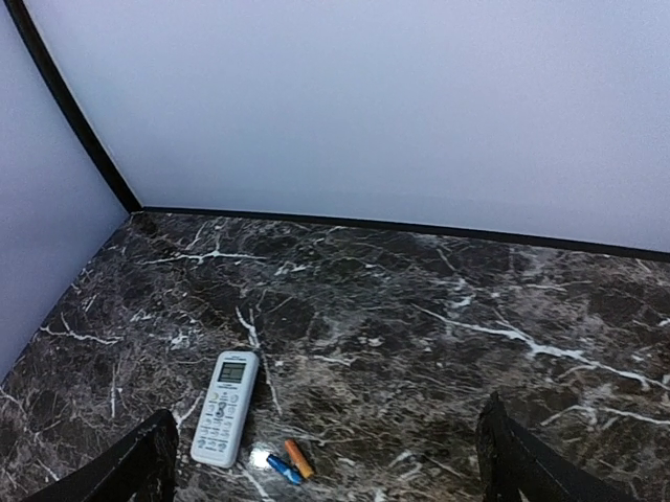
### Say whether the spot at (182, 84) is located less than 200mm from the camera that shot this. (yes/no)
no

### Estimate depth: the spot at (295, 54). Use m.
0.387m

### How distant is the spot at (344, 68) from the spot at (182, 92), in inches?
10.9in

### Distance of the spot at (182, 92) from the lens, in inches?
19.5in

